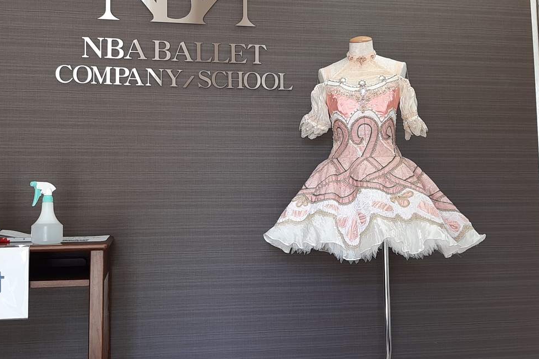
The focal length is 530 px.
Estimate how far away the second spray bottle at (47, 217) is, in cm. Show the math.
Edge pixels: (46, 182), (47, 244)
Actual size ≈ 20.1 cm
Size in pixels = √((47 - 46)² + (244 - 182)²) = 62 px
Distance = focal length · actual size / size in pixels = 530 · 20.1 / 62 = 171.8 cm
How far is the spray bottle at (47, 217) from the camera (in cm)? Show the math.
Edge pixels: (45, 181), (47, 244)
Actual size ≈ 20.2 cm
Size in pixels = √((47 - 45)² + (244 - 181)²) = 63 px
Distance = focal length · actual size / size in pixels = 530 · 20.2 / 63 = 169.9 cm
